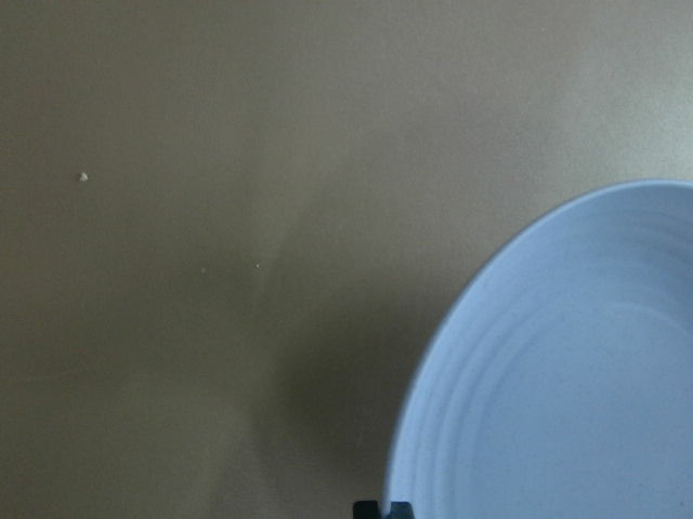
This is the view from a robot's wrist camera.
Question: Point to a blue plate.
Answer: (563, 367)

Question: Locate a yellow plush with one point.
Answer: not visible

